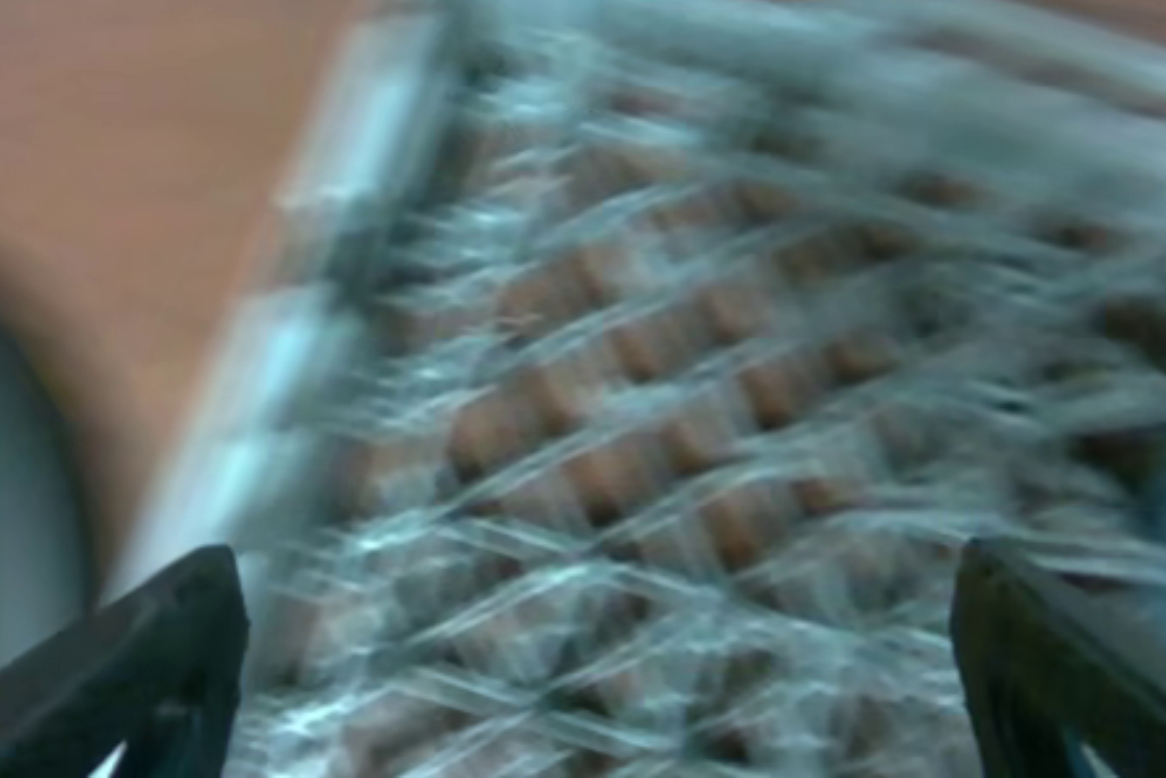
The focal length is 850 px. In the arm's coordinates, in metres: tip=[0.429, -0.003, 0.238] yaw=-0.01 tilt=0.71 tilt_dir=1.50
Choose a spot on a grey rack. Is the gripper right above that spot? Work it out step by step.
Grey rack: pixel (761, 360)
Going straight down, the gripper lands at: (563, 566)
Offset right in the picture ≈ 0.078 m
Offset up in the picture ≈ 0.080 m
Picture right, in the arm's axes = (cos(yaw), sin(yaw)) = (cos(-0.01), sin(-0.01)) = (1.000, -0.010)
Picture up, in the arm's axes = (-sin(yaw), cos(yaw)) = (0.010, 1.000)
Move = offset right × picture right + offset up × picture up = 0.078 × (1.000, -0.010) + 0.080 × (0.010, 1.000) = (0.079, 0.079) m
Goal = tip + move = (0.429, -0.003) + (0.079, 0.079) = (0.508, 0.076) m
Distance to move = √(0.079² + 0.079²) = 0.112 m
Lined up (within 0.02 m)? 0.112 ≥ 0.02, so no
